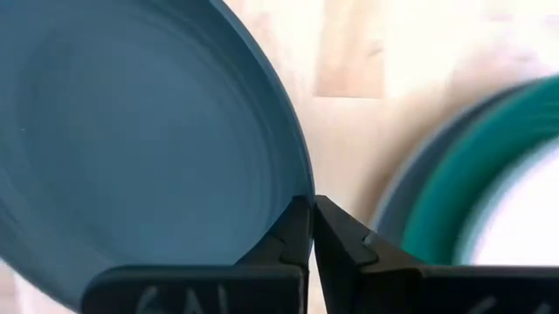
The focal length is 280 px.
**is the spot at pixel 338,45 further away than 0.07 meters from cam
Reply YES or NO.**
YES.

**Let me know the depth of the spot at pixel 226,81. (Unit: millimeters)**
118 millimeters.

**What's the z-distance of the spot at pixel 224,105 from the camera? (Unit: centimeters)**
12.2 centimeters.

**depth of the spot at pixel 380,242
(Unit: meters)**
0.068 meters.

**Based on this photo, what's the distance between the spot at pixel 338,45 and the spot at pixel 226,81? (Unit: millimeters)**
91 millimeters.

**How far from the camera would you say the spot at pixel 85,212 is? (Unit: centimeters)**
14.5 centimeters.

